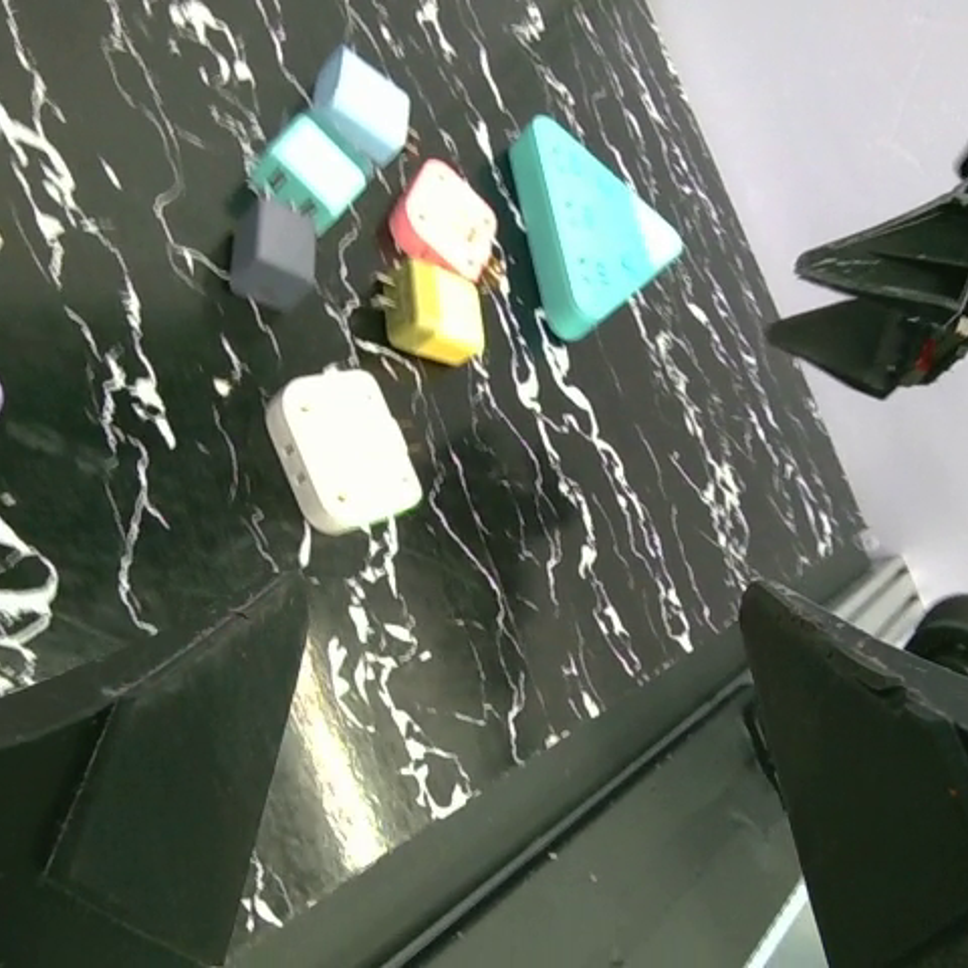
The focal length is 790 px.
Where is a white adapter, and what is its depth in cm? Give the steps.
Location: (333, 428)
Edges: (312, 376), (373, 523)
Size in the image = √((373 - 312)² + (523 - 376)²) = 159 px
True size ≈ 6.7 cm
Distance from the camera = focal length × true size / size in the image = 790 × 6.7 / 159 = 33.3 cm
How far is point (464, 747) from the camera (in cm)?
34.7
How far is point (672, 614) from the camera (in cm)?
49.4
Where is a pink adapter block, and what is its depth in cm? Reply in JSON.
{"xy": [440, 222], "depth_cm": 42.9}
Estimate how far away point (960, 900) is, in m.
0.073
